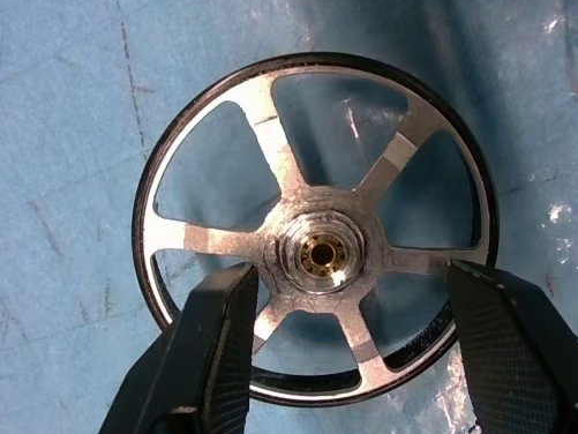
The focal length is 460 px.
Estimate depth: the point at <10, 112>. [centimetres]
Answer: 15.5
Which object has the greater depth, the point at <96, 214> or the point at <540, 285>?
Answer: point at <96, 214>
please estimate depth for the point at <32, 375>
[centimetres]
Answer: 17.2
